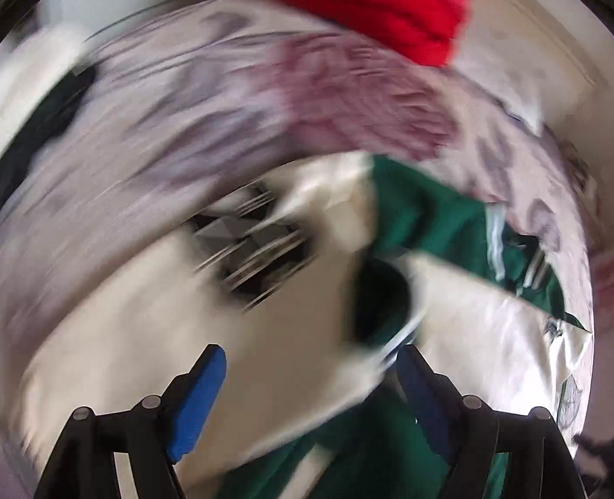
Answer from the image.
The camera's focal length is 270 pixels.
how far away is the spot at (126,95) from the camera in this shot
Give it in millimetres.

310

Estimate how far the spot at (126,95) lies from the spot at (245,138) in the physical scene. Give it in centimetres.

23.8

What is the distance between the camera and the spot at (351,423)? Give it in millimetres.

212

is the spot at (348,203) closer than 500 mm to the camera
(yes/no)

Yes

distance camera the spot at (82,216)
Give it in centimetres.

24.6

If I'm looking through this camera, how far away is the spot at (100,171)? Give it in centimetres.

27.2

